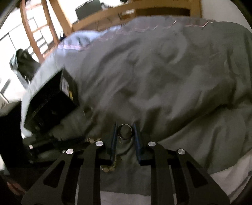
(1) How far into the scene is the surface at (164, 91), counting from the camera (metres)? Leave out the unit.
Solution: 0.14
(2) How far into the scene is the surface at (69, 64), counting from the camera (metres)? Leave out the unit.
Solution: 0.34
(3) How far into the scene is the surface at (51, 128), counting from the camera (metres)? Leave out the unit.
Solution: 0.19
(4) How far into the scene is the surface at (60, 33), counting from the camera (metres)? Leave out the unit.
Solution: 1.38
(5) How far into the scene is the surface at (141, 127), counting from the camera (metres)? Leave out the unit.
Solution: 0.13
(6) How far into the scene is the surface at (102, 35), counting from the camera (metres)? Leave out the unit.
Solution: 0.41
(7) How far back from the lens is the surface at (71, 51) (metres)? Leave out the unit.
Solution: 0.40
